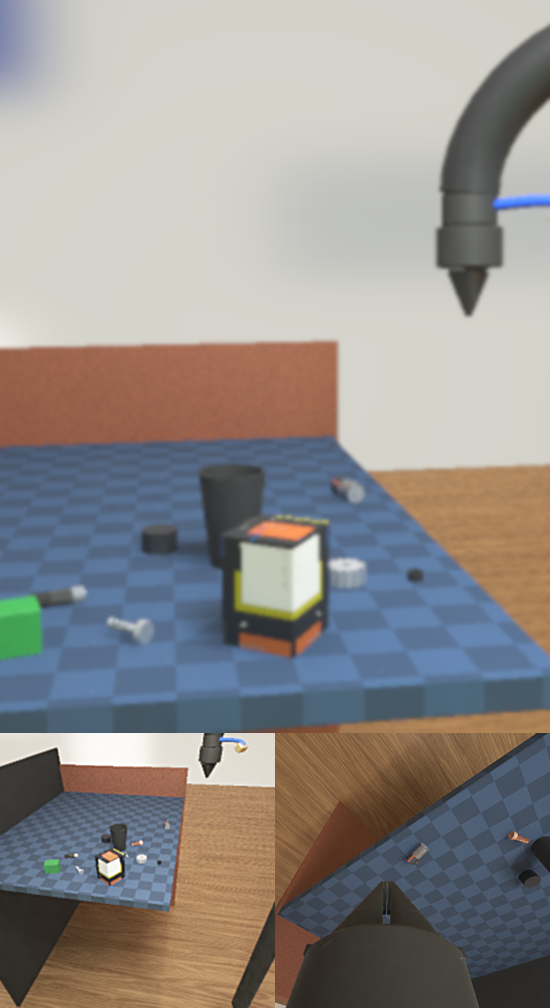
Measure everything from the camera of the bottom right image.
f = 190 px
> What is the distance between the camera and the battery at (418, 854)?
411 mm.
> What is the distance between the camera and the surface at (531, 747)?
317 mm.
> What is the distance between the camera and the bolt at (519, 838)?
426 mm.
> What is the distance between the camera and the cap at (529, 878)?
501 mm.
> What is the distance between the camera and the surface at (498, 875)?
517 mm.
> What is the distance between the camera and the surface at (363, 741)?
1000 mm.
